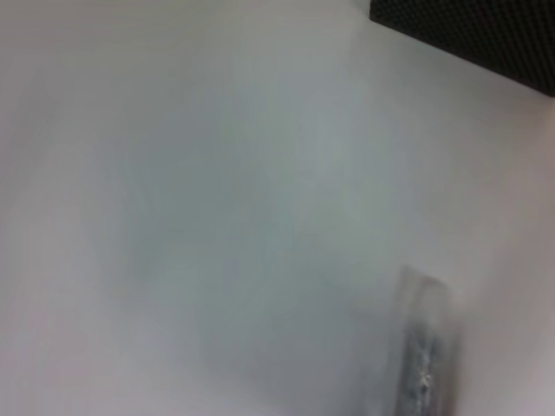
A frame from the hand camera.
1. Need depth of pixel (x=88, y=18) from the camera. Answer in a sentence.
Measured from the camera, pixel (x=88, y=18) is 20.9 cm away.
2. I want to know how far pixel (x=32, y=368) is from pixel (x=290, y=203). Answer in a sentence.
From pixel (x=32, y=368) to pixel (x=290, y=203) it is 12.0 cm.
3. Can you measure pixel (x=212, y=78) to pixel (x=381, y=123)? Answer in a sentence.
The actual distance between pixel (x=212, y=78) and pixel (x=381, y=123) is close to 6.6 cm.
4. From the camera, how far is pixel (x=381, y=123)? Answer in a sentence.
From where the picture was taken, pixel (x=381, y=123) is about 19.1 cm away.
5. Tell me how far into the scene pixel (x=496, y=273) sits, measured from the camera. Answer in a sentence.
In this image, the depth of pixel (x=496, y=273) is roughly 18.5 cm.
6. What is the distance between the camera and pixel (x=500, y=311)? Answer in a sentence.
Pixel (x=500, y=311) is at a depth of 18.5 cm.
7. how far away is pixel (x=212, y=78) from the camera in this shot
Answer in a sentence.
The range from the camera to pixel (x=212, y=78) is 20.1 cm.
8. What's the range from the camera to pixel (x=290, y=203)? Answer in a sentence.
The camera's distance to pixel (x=290, y=203) comes out to 19.5 cm.
